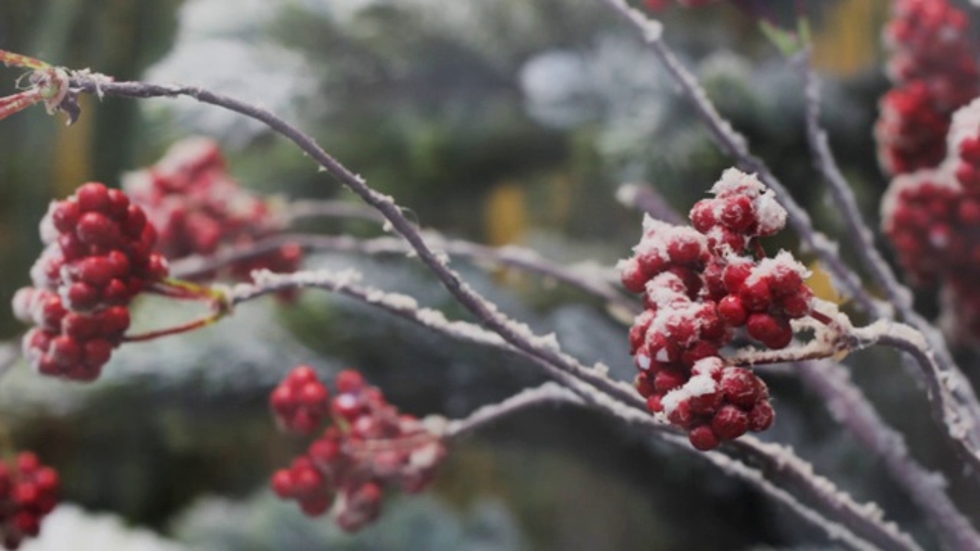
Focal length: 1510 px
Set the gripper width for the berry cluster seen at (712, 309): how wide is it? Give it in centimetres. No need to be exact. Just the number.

4

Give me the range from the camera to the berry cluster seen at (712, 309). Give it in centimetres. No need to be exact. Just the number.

32

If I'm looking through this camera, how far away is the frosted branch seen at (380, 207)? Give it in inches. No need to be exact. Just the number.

14

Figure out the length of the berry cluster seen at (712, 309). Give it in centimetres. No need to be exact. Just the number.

6

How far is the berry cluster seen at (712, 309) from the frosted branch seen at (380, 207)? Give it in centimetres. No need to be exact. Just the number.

8

